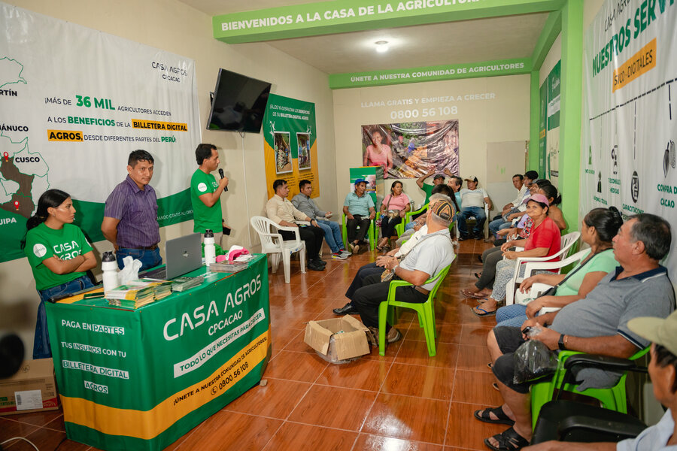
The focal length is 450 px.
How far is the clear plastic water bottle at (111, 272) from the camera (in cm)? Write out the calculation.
Opposite edges: (108, 251), (112, 289)
Physical span ≈ 20.6 cm
Span in the image = √((112 - 108)² + (289 - 251)²) = 38 px
Distance = focal length × physical span / span in the image = 450 × 20.6 / 38 = 243.9 cm
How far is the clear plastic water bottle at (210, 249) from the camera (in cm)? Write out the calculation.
Opposite edges: (207, 229), (208, 266)
Physical span ≈ 25.0 cm
Span in the image = √((208 - 207)² + (266 - 229)²) = 37 px
Distance = focal length × physical span / span in the image = 450 × 25.0 / 37 = 304.1 cm
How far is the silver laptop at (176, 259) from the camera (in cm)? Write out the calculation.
Opposite edges: (139, 275), (201, 257)
Physical span ≈ 40.1 cm
Span in the image = √((201 - 139)² + (275 - 257)²) = 65 px
Distance = focal length × physical span / span in the image = 450 × 40.1 / 65 = 277.6 cm
